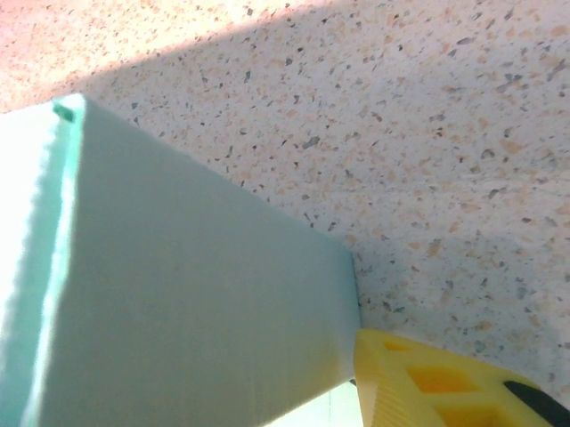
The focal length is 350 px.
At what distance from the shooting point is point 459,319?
105mm

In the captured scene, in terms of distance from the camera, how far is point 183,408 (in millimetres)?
46

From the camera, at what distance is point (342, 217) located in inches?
4.97

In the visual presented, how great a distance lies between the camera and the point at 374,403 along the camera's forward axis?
0.074 meters

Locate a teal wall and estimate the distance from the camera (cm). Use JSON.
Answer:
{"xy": [196, 302], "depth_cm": 5.1}

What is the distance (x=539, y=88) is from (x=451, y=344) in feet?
0.269

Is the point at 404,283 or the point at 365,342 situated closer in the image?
the point at 365,342

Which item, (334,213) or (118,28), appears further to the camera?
(118,28)

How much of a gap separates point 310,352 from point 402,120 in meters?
0.084

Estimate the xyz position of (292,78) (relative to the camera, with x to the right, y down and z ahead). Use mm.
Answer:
(3, -57, 144)

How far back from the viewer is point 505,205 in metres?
0.104

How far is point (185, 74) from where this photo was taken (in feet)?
0.564

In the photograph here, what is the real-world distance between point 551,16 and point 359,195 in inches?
3.09

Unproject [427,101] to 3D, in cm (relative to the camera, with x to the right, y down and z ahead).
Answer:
(4.8, -3.9, 11.8)

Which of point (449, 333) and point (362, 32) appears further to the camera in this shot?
point (362, 32)

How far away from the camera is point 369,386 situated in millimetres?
78

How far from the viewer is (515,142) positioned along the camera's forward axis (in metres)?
0.105

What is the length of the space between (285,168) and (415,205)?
0.170 ft
